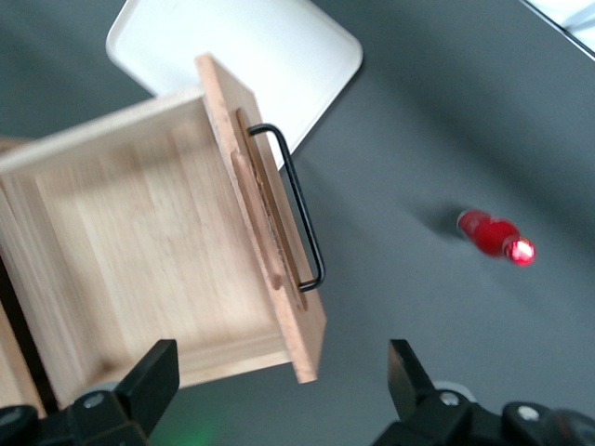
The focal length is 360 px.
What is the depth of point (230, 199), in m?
0.42
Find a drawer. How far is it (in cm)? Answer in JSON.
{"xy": [139, 251], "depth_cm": 44.1}
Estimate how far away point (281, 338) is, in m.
0.39
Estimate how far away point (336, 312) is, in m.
0.63
